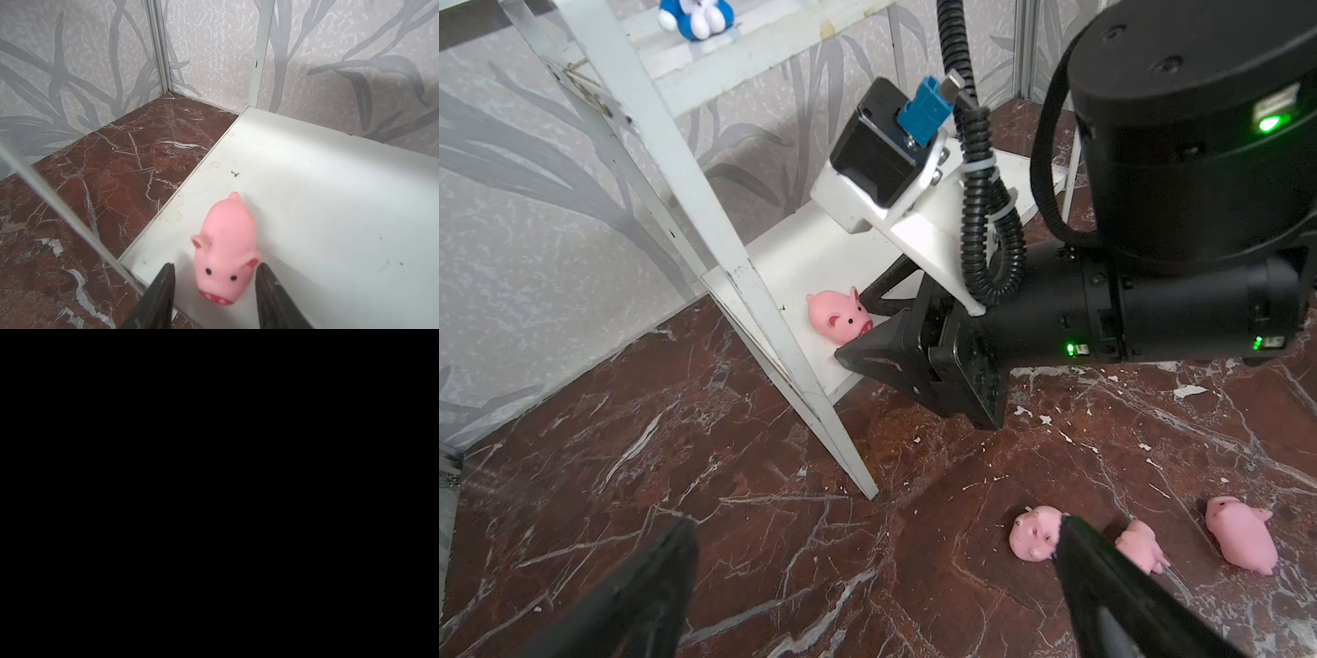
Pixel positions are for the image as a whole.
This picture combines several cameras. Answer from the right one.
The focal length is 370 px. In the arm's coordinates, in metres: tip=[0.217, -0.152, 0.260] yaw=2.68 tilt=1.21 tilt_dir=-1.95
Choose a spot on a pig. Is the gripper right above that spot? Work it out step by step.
Pig: pixel (839, 316)
Spot straight below the gripper: (947, 632)
Gap right in the image ≈ -0.038 m
Gap up in the image ≈ 0.143 m
Image right, in the arm's axes = (cos(yaw), sin(yaw)) = (cos(2.68), sin(2.68)) = (-0.895, 0.445)
Image up, in the arm's axes = (-sin(yaw), cos(yaw)) = (-0.445, -0.895)
Move = gap right · image right + gap up · image up = -0.038 · (-0.895, 0.445) + 0.143 · (-0.445, -0.895) = (-0.030, -0.145) m
Target = tip + move = (0.217, -0.152) + (-0.030, -0.145) = (0.187, -0.297) m
Distance to move = √((-0.030)² + (-0.145)²) = 0.148 m
Lined up (within 0.02 m)? 0.148 ≥ 0.02, so no
